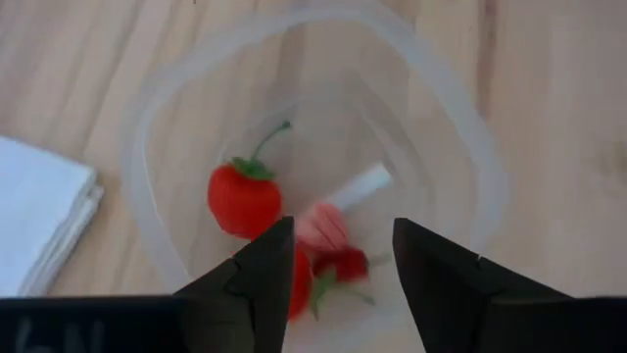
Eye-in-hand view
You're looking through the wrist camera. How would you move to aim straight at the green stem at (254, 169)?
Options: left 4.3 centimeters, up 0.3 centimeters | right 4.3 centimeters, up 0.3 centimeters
left 4.3 centimeters, up 0.3 centimeters
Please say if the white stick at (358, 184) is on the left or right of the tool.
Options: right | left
right
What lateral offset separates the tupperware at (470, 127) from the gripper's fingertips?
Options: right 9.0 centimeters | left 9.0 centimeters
right 9.0 centimeters
